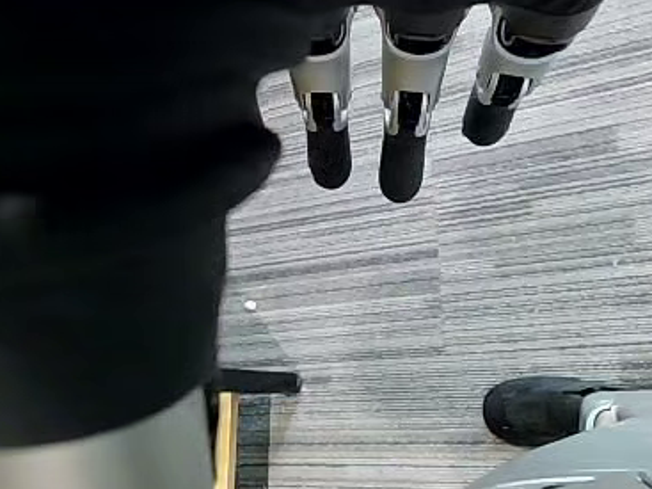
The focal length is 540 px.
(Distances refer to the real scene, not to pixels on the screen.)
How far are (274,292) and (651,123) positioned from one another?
485mm

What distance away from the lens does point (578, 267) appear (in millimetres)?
547

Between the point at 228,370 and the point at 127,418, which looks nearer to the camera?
the point at 127,418

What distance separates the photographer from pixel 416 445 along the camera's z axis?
584 mm

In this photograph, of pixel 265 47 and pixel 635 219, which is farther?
pixel 635 219

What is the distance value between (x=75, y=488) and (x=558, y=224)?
1.903 ft

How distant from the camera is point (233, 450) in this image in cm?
59.1

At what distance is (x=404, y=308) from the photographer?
2.045 feet

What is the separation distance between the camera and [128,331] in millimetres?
55

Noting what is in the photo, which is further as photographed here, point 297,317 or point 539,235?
point 297,317

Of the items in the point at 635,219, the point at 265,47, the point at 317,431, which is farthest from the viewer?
the point at 317,431

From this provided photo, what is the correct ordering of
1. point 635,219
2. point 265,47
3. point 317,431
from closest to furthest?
1. point 265,47
2. point 635,219
3. point 317,431

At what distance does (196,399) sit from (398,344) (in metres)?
0.568

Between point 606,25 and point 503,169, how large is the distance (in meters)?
0.207

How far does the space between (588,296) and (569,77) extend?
0.254 meters

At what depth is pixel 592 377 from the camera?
52.2 cm

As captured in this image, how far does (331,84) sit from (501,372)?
497mm

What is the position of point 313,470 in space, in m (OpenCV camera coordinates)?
(-0.013, 0.256, 0.631)

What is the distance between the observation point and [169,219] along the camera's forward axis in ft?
0.171

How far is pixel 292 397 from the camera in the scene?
0.664 meters

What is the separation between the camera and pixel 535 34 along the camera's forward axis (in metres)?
0.105

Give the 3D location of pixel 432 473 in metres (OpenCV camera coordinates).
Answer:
(0.113, 0.239, 0.571)

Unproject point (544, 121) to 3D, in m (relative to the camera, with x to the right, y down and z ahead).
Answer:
(0.253, -0.142, 0.597)
